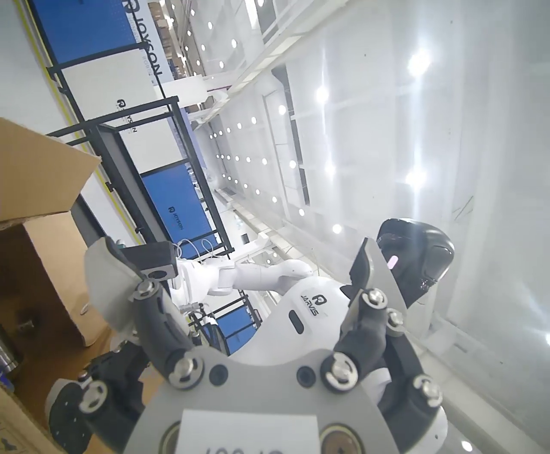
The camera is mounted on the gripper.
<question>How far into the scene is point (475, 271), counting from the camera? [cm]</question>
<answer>365.8</answer>
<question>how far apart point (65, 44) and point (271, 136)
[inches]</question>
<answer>203.7</answer>
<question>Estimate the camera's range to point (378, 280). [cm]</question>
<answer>9.5</answer>
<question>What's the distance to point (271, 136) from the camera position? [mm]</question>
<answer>6400</answer>
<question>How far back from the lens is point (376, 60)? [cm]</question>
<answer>370.5</answer>
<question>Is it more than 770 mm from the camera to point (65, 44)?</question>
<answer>yes</answer>
